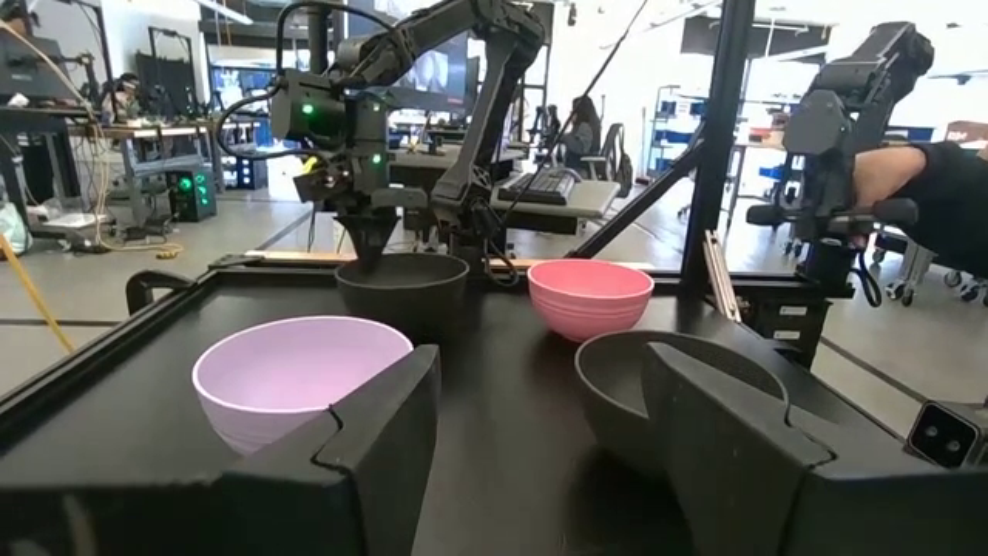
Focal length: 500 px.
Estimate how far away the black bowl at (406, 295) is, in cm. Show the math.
Physical size ≈ 13.3 cm
Edges: (341, 298), (462, 298)
Apparent size = 462 - 341 = 121 px
Depth = focal length * physical size / apparent size = 500 * 13.3 / 121 = 55.0 cm
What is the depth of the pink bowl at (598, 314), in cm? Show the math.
Physical size ≈ 12.8 cm
Edges: (533, 300), (647, 300)
Apparent size = 647 - 533 = 114 px
Depth = focal length * physical size / apparent size = 500 * 12.8 / 114 = 56.1 cm
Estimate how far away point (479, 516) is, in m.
0.334
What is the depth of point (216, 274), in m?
0.723
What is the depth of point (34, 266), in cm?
329.8
